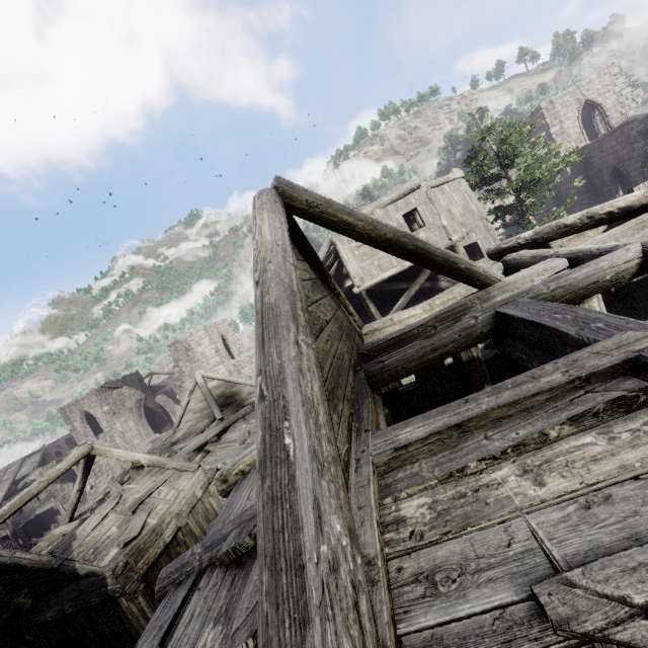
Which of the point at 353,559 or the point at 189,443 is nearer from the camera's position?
the point at 353,559

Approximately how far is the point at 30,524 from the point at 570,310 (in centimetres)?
5447

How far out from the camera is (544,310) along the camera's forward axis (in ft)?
12.6

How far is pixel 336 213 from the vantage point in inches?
197

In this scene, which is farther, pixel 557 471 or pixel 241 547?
pixel 241 547

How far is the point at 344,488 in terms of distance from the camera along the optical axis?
1.57m

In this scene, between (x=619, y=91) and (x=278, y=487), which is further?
(x=619, y=91)

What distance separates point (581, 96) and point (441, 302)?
29.0 m

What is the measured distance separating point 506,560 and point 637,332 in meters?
2.19

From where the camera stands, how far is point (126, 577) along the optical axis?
9766 mm

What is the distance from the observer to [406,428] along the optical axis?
2.84 metres

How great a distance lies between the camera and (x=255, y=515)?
10.2 ft

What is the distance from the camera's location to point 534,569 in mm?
1520

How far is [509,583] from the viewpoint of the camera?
4.97ft

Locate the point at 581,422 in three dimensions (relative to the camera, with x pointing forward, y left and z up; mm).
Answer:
(2156, -1715, -657)

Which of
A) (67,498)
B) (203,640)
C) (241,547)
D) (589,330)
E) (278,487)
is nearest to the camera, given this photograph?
(278,487)

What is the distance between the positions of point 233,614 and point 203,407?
78.6ft

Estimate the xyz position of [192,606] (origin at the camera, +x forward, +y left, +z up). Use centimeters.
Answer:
(274, 111, -240)

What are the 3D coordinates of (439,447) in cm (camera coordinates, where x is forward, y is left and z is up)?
(261, -93, -99)

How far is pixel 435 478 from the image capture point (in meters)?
2.30

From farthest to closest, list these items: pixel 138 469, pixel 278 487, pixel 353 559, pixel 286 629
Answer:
pixel 138 469 → pixel 278 487 → pixel 353 559 → pixel 286 629

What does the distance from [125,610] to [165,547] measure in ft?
5.80

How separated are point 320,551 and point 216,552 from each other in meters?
2.54
